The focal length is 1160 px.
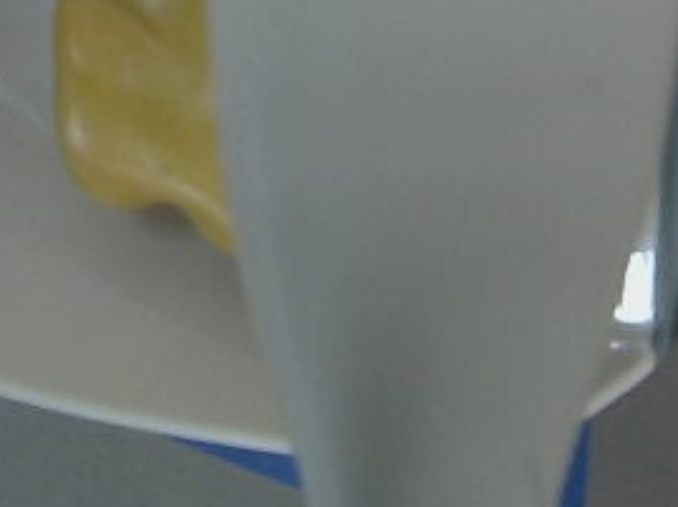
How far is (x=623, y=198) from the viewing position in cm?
11.5

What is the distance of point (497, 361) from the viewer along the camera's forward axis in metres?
0.117

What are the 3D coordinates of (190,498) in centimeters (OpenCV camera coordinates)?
(-3.5, 5.6, 27.7)

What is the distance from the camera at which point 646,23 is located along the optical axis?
0.352 ft

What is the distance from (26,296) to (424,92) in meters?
0.108

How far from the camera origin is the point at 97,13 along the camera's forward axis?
0.168 meters

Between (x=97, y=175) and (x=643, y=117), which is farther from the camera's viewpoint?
(x=97, y=175)

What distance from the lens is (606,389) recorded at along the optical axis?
17.0 cm

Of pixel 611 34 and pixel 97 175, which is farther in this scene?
pixel 97 175

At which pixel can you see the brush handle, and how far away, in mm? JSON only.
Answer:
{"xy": [462, 36], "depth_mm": 102}

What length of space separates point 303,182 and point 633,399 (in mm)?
101

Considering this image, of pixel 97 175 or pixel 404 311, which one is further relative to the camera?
pixel 97 175

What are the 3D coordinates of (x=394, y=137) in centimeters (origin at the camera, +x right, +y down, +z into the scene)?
(0.5, -1.1, 10.7)

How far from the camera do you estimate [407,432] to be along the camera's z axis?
120 mm

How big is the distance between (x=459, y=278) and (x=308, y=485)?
34mm

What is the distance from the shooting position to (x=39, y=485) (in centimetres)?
31.1

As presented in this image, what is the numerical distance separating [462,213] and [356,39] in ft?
0.064

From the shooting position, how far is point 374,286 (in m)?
0.115
